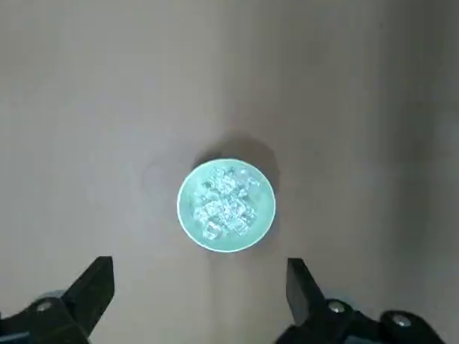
fingertips to the pale green bowl at (262, 196), forward component along the gripper's pointing direction only? Reply in plain English.
Answer:
The pale green bowl at (262, 196): 26.5 centimetres.
What's the sideways correction so the jaws line up with the pale green bowl at (262, 196)? Reply in plain English.
Answer:
Close to 6.8 centimetres right.
